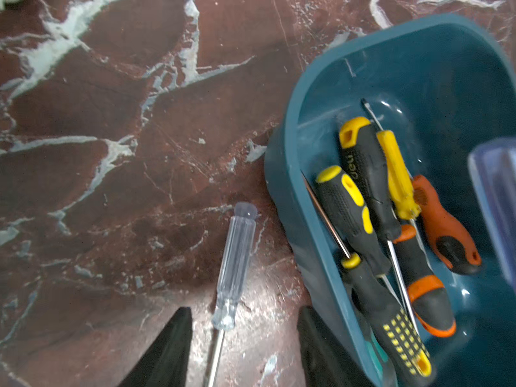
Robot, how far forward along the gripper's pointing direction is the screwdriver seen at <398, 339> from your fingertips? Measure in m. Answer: 0.027
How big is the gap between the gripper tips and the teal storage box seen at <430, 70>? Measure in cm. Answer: 19.1
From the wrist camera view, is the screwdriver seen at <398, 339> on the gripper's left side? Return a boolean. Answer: False
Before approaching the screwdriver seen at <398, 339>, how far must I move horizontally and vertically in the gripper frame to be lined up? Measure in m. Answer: 0.106 right, 0.063 down
